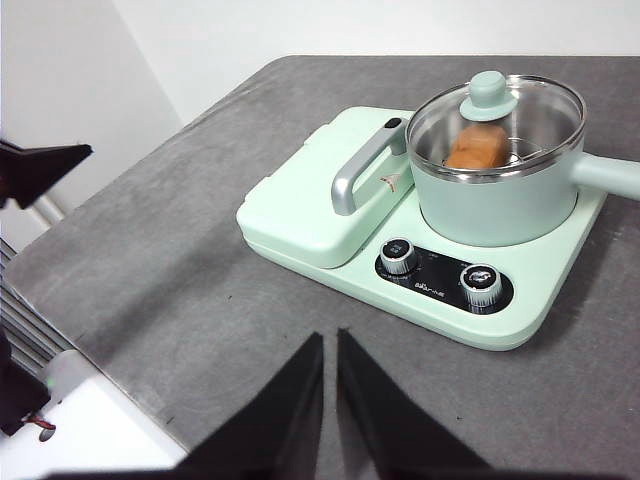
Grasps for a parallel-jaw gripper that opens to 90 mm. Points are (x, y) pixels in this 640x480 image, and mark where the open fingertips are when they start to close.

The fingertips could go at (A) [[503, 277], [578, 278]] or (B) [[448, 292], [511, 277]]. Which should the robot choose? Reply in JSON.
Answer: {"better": "B", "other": "finger_hits_object"}

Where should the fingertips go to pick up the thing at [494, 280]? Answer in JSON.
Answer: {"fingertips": [[449, 290], [514, 286]]}

